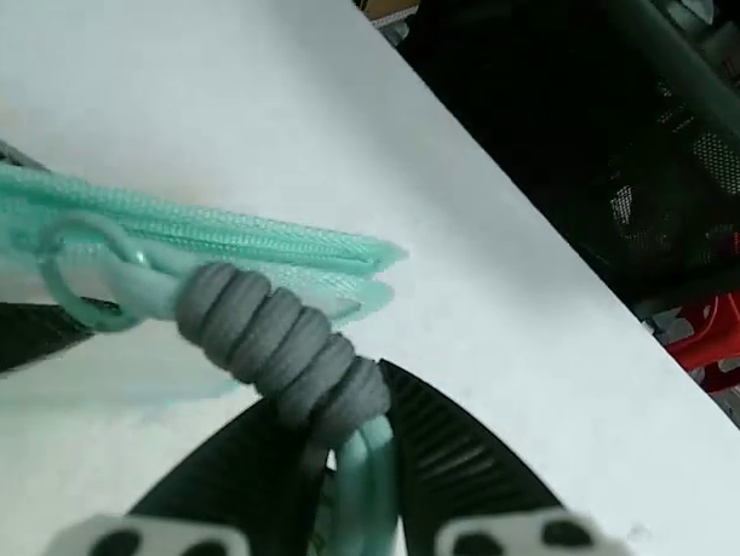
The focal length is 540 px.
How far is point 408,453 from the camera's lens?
0.316 feet

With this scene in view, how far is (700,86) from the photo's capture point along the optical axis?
379 millimetres

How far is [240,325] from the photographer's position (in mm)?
95

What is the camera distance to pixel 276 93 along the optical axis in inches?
17.82

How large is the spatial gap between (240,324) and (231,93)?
38.1 cm

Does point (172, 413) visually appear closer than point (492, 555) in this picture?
No

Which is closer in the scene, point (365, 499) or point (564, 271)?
point (365, 499)

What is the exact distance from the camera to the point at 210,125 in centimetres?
41.5

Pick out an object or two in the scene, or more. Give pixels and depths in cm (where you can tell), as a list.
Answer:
- cord (367,475)
- thick grey knot (282,340): 9.7 cm

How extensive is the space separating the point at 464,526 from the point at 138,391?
288mm

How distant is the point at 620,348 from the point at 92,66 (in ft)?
1.591

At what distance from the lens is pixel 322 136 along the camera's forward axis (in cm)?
45.4

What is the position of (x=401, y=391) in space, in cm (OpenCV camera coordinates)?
(0.7, 2.4, 11.4)

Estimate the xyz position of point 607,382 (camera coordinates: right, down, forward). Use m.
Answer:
(0.207, 0.091, 0.471)

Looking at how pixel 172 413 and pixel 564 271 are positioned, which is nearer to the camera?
pixel 172 413

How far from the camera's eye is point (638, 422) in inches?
18.44

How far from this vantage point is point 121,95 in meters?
0.394

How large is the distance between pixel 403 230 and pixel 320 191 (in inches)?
2.94
